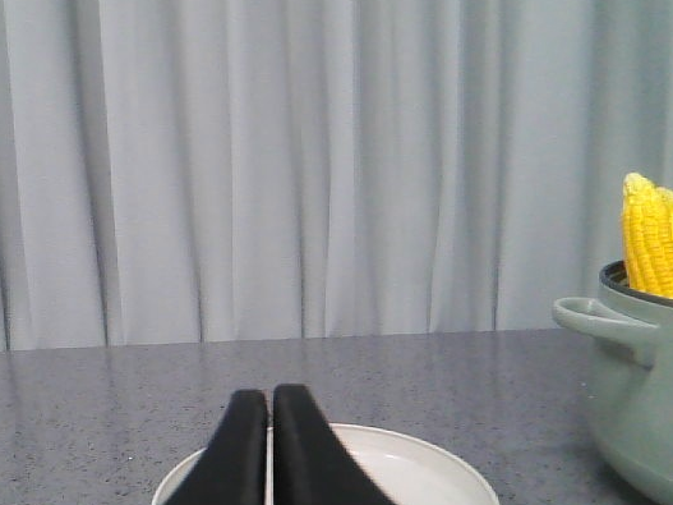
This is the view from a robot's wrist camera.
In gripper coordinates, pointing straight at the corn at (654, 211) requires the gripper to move down.
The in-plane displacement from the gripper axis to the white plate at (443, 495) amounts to 11 centimetres to the right and 20 centimetres down.
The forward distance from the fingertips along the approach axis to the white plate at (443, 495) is 21 centimetres.
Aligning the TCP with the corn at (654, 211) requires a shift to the right.
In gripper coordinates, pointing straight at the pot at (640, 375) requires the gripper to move down.
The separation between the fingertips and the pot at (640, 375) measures 33 centimetres.
